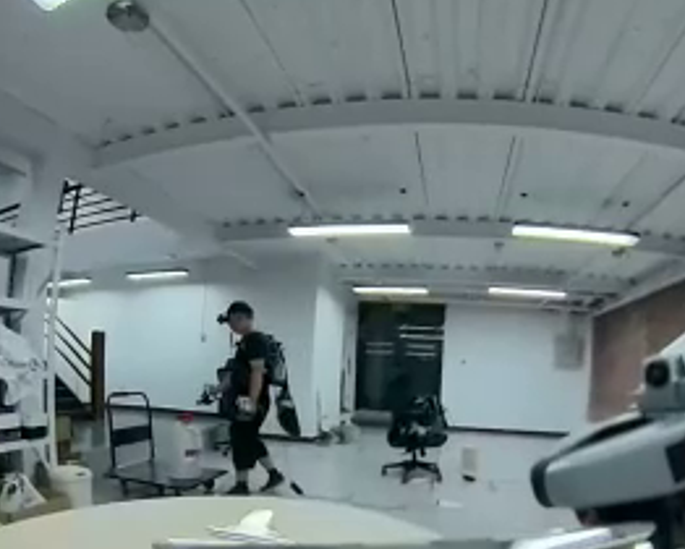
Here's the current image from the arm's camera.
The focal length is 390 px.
Which lies at a shorter distance from the camera: the spot at x=283, y=254 or the spot at x=678, y=205?

spot at x=678, y=205

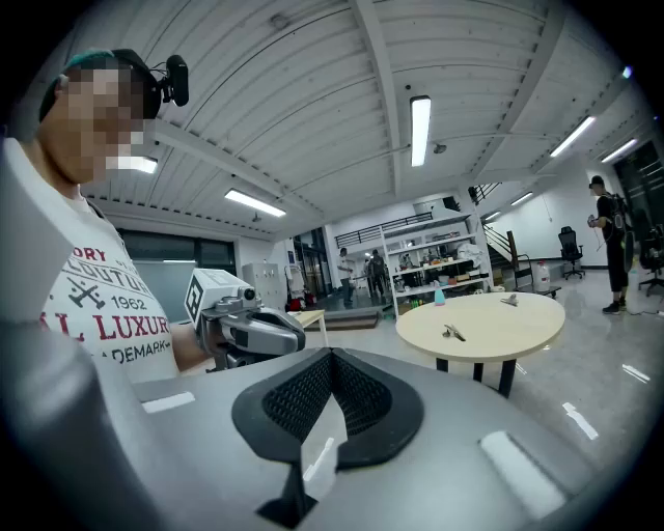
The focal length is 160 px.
Which lies at a shorter distance from the camera: the spot at x=335, y=381 or the spot at x=228, y=218?

spot at x=335, y=381

